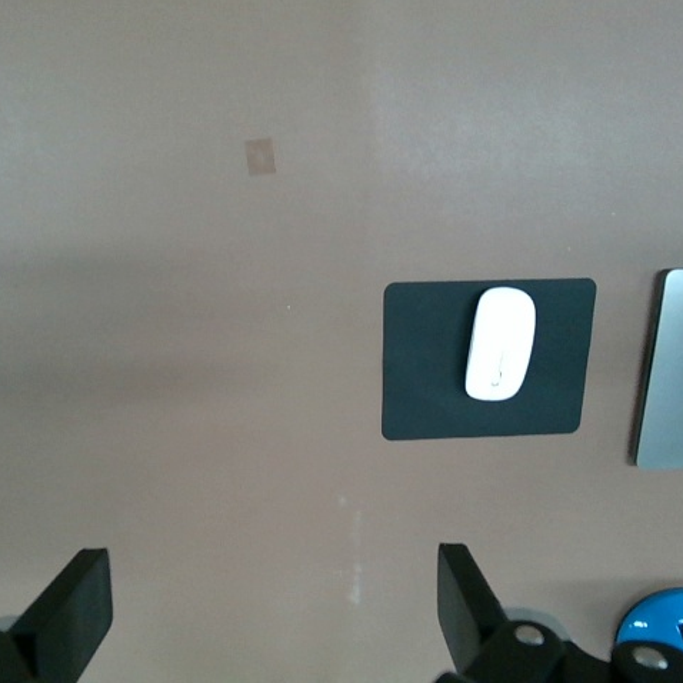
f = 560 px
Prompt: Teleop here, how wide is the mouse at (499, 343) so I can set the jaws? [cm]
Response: 6.1 cm

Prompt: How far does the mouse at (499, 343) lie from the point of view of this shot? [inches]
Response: 20.7 in

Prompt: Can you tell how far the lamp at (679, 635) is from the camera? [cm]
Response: 62.1 cm

